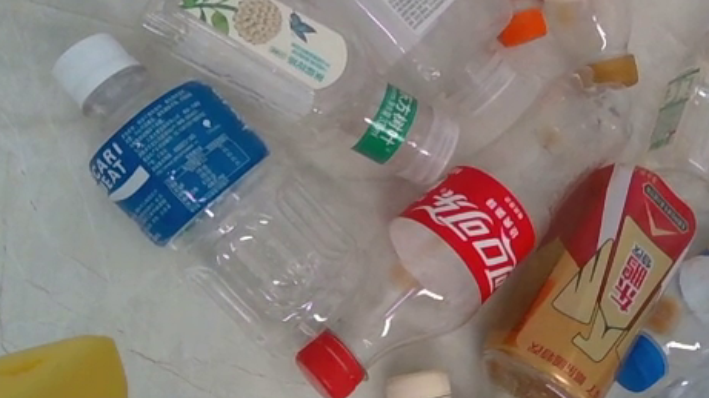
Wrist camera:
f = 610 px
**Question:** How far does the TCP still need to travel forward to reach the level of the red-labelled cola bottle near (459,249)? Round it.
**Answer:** 17 cm.

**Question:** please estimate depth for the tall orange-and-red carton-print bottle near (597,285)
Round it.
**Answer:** 31 cm.

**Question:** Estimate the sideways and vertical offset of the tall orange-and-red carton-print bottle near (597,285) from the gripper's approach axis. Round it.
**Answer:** 9 cm right, 13 cm down.

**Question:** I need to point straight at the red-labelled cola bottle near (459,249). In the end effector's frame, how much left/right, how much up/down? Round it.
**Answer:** 2 cm right, 10 cm down.

